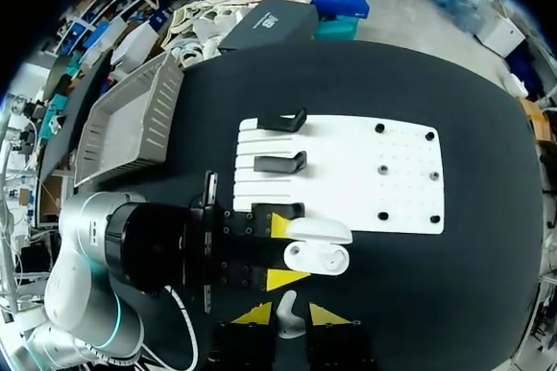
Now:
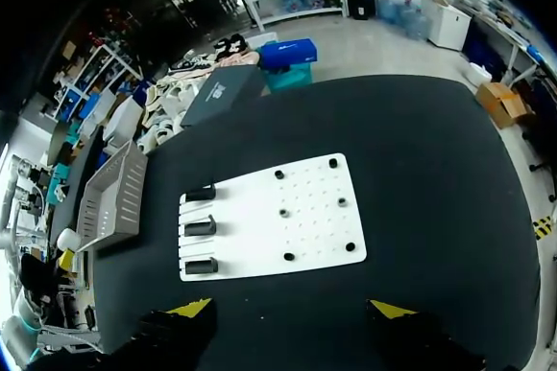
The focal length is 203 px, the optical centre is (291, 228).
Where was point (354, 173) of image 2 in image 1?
[444, 152]
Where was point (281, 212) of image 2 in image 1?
[382, 168]
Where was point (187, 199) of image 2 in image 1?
[258, 126]
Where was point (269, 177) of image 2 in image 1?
[367, 127]
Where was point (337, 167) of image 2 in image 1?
[432, 140]
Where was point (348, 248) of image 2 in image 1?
[432, 220]
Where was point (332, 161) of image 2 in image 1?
[430, 134]
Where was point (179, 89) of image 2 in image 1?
[214, 14]
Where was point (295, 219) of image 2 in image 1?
[391, 178]
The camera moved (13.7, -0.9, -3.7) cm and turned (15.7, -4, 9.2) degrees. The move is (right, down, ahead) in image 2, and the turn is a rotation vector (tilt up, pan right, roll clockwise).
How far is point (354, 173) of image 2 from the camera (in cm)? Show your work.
In image 1: (444, 152)
Lens distortion: too large to triangulate
Estimated depth ~ 27.7 cm
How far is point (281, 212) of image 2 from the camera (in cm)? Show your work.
In image 1: (382, 168)
Lens distortion: too large to triangulate
Estimated depth ~ 27.8 cm
